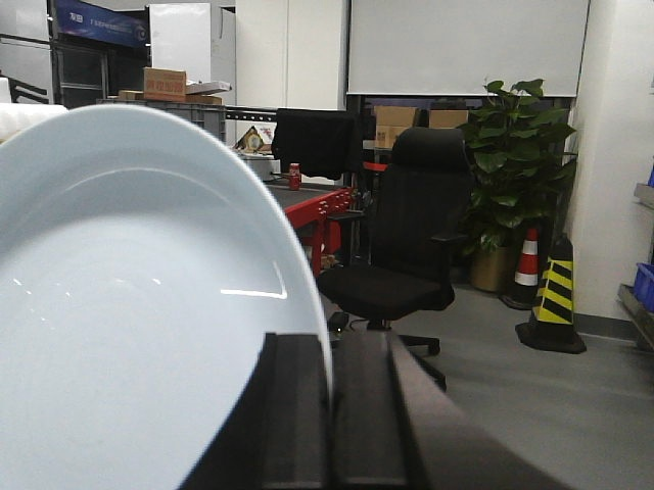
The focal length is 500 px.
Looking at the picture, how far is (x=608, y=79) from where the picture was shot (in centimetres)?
249.6

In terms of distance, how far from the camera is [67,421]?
16.4 cm

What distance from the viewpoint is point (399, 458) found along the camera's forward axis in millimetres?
81

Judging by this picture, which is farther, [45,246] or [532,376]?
[532,376]

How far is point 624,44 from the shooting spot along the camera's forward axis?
8.062 feet

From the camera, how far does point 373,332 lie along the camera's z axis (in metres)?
0.12

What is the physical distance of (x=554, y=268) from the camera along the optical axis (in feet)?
8.35

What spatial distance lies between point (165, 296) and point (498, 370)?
2.40 meters

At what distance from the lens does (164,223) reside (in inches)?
6.91

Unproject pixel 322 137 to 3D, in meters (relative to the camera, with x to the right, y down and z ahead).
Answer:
(-0.023, -0.472, 2.630)

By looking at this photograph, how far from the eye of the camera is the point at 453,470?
7.0 centimetres

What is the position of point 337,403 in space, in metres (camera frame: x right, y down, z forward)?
(0.002, 0.032, 0.094)

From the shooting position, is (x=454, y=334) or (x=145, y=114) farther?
(x=454, y=334)

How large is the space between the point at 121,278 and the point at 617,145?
2.82 meters

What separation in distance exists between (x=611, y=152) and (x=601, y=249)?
49.4cm

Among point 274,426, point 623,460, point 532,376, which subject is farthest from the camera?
point 532,376

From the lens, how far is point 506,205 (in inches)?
115.91

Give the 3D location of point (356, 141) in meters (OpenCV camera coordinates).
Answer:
(0.150, -0.445, 2.599)

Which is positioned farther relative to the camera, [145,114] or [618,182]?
[618,182]

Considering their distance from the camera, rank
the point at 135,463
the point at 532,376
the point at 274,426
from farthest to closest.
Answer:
the point at 532,376, the point at 135,463, the point at 274,426

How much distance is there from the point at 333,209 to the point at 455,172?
0.62 metres

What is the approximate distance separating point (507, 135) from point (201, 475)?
310.9cm

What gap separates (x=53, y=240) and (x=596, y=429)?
7.127ft
